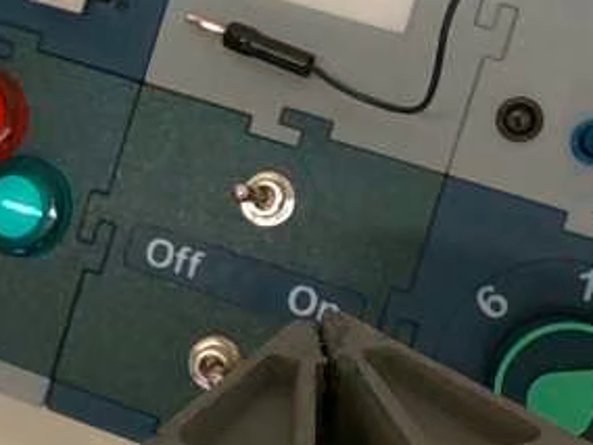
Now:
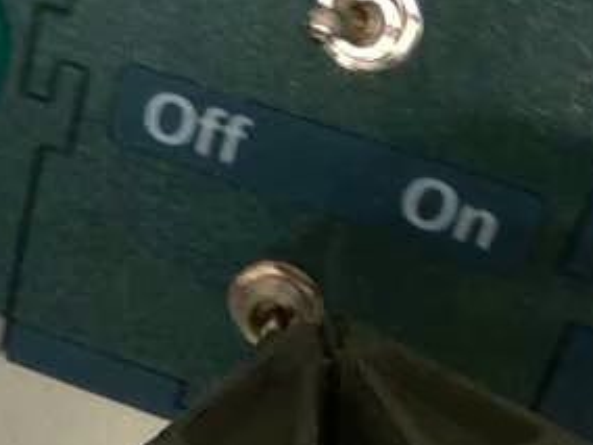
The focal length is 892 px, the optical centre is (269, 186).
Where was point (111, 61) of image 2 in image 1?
[129, 220]
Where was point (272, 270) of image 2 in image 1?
[215, 342]
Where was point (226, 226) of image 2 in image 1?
[188, 315]
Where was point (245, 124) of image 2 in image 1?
[201, 255]
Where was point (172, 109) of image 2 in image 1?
[161, 247]
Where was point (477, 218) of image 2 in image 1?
[327, 307]
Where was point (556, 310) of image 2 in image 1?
hidden
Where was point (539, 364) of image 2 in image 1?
hidden
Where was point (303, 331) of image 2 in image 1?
on the gripper
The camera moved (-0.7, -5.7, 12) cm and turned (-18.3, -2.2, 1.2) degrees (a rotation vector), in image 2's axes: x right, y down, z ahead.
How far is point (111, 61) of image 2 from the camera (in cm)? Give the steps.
Match in image 1: (129, 220)
Lens distortion: small
Corrected for the turn = (129, 220) rotated by (18.3, 2.2, -1.2) degrees = (157, -68)
Disparity in y = -68 − 61 = -129 px
Pixels from centre = -68 − 186 = -254 px
Depth = (focal length × move down − pixels from centre × move ahead) ÷ disparity = (892 × (-5.7) − (-254) × 12) ÷ (-129) = (-5084.4 − (-3048)) ÷ (-129) = -2036.4 ÷ (-129) = 15.8 cm
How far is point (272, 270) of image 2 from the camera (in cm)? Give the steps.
Match in image 1: (215, 342)
Lens distortion: small
Corrected for the turn = (215, 342) rotated by (18.3, 2.2, -1.2) degrees = (250, 55)
Disparity in y = 55 − 270 = -215 px
Pixels from centre = 55 − 186 = -131 px
Depth = (focal length × move down − pixels from centre × move ahead) ÷ disparity = (892 × (-5.7) − (-131) × 12) ÷ (-215) = (-5084.4 − (-1572)) ÷ (-215) = -3512.4 ÷ (-215) = 16.3 cm
